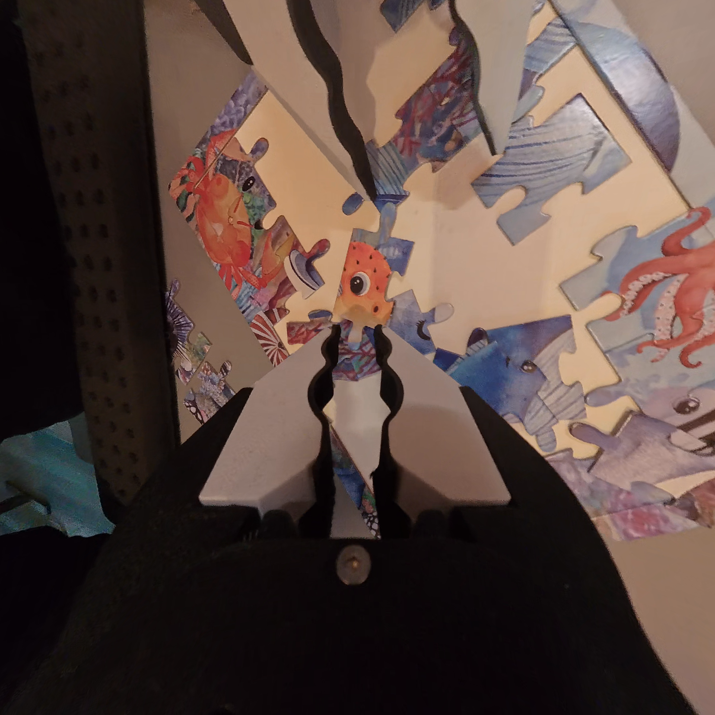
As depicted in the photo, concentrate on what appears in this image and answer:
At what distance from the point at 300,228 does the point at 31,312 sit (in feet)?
0.68

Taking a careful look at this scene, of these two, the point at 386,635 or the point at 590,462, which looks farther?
the point at 590,462

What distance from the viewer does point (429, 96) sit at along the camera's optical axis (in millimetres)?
136

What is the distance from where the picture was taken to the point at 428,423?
0.267ft

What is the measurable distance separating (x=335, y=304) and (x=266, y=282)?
5.0 centimetres

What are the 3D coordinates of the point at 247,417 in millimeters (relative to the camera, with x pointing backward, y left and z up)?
(-83, 30, -16)

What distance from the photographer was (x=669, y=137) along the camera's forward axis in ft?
0.36

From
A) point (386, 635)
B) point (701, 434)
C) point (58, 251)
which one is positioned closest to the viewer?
point (386, 635)

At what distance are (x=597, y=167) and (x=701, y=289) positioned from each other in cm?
6.1

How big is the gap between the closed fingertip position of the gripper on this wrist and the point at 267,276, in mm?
76

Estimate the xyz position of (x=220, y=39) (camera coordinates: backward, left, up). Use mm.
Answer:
(-170, 78, 180)

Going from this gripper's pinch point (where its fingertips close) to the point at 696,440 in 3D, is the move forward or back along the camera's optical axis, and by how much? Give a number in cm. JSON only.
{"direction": "back", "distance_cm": 2.9}

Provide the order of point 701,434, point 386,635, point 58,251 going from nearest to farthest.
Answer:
point 386,635
point 701,434
point 58,251

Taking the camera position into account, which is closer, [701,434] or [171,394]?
[701,434]

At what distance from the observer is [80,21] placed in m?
0.18

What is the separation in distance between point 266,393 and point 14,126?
0.981ft

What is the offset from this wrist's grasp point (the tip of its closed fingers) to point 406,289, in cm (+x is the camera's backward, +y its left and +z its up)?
(-0.4, -2.5, 2.1)

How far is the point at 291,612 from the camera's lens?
0.04m

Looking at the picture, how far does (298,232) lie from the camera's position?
0.17 m

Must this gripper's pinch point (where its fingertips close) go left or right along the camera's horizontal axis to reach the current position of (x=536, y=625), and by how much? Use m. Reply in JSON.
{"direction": "right", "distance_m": 0.025}

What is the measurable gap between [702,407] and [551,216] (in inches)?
3.85

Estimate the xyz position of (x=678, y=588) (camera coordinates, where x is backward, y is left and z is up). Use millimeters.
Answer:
(-134, -144, -104)

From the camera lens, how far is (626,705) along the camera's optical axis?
1.45 inches

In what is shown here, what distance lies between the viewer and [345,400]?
0.599 feet

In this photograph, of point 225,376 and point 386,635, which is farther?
point 225,376

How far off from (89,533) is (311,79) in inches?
111.70

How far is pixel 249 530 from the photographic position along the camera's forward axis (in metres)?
0.06
